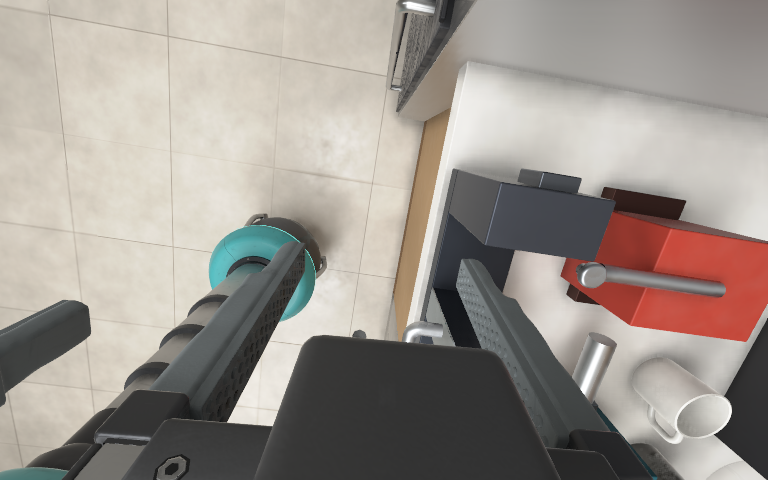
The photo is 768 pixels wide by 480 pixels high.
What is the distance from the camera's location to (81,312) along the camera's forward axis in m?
0.133

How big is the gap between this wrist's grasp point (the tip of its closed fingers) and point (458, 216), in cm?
25.0

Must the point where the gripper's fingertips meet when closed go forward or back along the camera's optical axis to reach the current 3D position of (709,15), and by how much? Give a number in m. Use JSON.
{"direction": "forward", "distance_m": 0.061}

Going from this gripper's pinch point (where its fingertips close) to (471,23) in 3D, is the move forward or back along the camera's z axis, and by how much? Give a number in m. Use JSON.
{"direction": "forward", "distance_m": 0.140}

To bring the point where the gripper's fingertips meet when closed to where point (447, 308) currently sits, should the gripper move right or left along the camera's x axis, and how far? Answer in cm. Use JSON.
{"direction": "right", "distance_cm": 8.5}

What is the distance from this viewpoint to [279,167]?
1.333 meters

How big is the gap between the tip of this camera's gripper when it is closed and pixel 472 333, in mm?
245

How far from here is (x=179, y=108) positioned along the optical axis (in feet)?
4.138

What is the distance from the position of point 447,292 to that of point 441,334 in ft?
0.383

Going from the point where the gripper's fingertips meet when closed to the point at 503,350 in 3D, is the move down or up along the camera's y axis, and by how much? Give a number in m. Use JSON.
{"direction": "down", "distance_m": 0.023}

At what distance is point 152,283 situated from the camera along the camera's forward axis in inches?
57.80

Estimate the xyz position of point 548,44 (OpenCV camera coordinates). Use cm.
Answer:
(16.9, -20.1, 32.7)

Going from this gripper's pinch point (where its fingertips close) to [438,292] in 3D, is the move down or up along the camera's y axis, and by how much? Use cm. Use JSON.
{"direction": "down", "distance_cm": 6.4}

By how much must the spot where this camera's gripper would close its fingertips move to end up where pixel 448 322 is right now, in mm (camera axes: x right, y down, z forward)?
(79, 87, 216)

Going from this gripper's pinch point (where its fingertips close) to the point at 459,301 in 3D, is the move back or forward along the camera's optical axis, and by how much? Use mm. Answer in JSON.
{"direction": "forward", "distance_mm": 278}

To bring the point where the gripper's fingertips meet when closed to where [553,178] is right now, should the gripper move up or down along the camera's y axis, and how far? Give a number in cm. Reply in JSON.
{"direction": "up", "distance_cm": 7.1}

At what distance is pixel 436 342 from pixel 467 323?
0.164 feet

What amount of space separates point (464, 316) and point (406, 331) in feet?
0.289

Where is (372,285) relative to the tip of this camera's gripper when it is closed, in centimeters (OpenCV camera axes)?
(-5.3, 20.1, 132.4)

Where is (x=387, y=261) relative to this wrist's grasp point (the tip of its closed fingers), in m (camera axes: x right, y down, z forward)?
(0.017, 0.086, 1.292)
